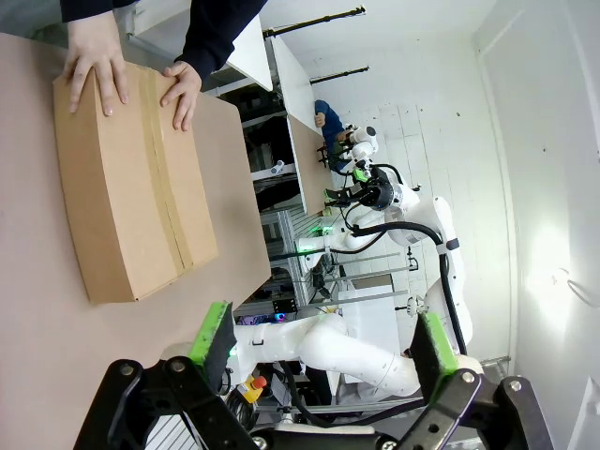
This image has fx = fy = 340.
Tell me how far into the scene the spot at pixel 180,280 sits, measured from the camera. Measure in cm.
67.3

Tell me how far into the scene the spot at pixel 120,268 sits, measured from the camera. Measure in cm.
40.4

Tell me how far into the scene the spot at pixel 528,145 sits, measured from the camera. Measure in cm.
237.6

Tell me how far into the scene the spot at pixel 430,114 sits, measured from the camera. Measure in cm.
312.9

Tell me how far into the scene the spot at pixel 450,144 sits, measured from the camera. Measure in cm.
313.5

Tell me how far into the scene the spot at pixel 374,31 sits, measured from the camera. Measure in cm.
278.2

